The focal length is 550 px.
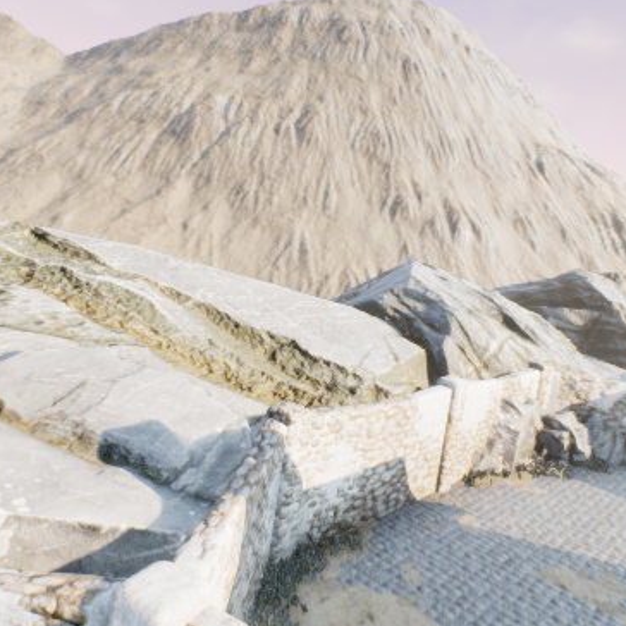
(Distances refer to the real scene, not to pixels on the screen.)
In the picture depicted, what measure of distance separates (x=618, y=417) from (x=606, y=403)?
74cm

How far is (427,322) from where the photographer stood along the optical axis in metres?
21.4

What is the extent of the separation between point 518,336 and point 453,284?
435cm

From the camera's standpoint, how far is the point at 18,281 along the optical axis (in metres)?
14.1

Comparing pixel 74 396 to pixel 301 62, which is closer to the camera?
pixel 74 396

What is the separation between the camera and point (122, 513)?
7394 mm

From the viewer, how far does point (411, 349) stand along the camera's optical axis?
19.9 metres

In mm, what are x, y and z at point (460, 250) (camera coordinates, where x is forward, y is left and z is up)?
(51344, -14063, 6057)

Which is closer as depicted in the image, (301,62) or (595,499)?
(595,499)

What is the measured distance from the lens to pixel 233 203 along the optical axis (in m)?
53.6

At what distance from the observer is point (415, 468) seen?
14.7 meters

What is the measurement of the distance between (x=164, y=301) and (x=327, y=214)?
129 ft

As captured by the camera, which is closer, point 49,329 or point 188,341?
point 49,329

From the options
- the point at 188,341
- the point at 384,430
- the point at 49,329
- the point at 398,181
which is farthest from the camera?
the point at 398,181

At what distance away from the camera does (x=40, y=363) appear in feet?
31.1

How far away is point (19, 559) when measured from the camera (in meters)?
6.56

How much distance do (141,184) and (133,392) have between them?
5012 cm

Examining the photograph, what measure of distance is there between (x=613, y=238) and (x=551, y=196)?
8557 mm

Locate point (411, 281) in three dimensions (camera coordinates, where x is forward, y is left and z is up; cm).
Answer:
(2411, -443, 146)

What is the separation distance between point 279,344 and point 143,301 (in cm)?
404

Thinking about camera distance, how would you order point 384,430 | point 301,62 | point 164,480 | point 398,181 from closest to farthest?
point 164,480 < point 384,430 < point 398,181 < point 301,62

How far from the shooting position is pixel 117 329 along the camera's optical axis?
13.4m

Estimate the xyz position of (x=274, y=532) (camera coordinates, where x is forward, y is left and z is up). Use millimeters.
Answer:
(11008, 725, -4277)
